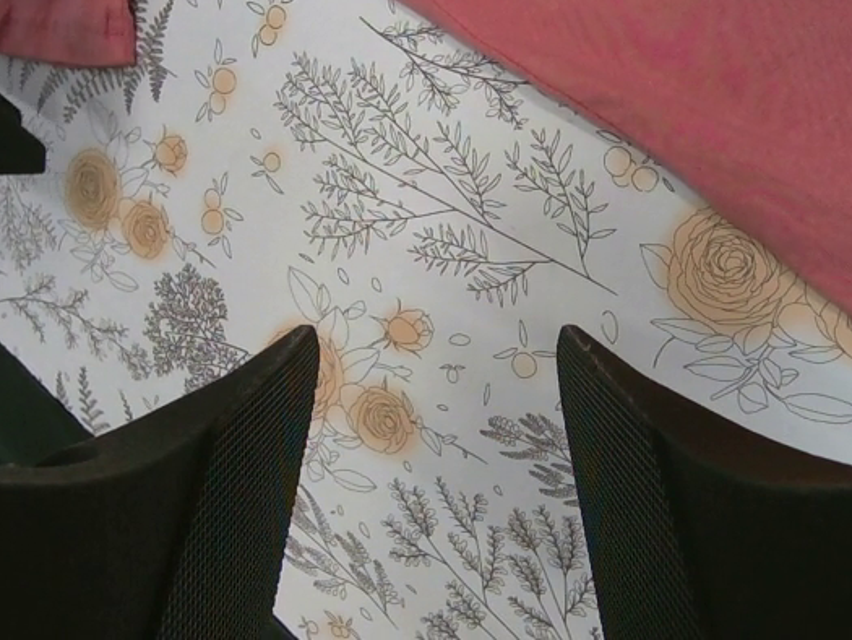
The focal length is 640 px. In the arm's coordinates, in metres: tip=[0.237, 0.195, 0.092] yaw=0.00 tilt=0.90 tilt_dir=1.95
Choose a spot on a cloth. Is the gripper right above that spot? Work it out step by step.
Cloth: at (753, 15)
Spot straight below the gripper: (536, 301)
Gap right in the image ≈ 0.066 m
Gap up in the image ≈ 0.088 m
Image right, in the arm's axes = (cos(yaw), sin(yaw)) = (cos(0.00), sin(0.00)) = (1.000, 0.000)
Image up, in the arm's axes = (-sin(yaw), cos(yaw)) = (0.000, 1.000)
Move = gap right × image right + gap up × image up = 0.066 × (1.000, 0.000) + 0.088 × (0.000, 1.000) = (0.066, 0.088) m
New position = tip + move = (0.237, 0.195) + (0.066, 0.088) = (0.303, 0.283) m
Distance to move = √(0.066² + 0.088²) = 0.110 m
Lined up (within 0.02 m)? 0.110 ≥ 0.02, so no
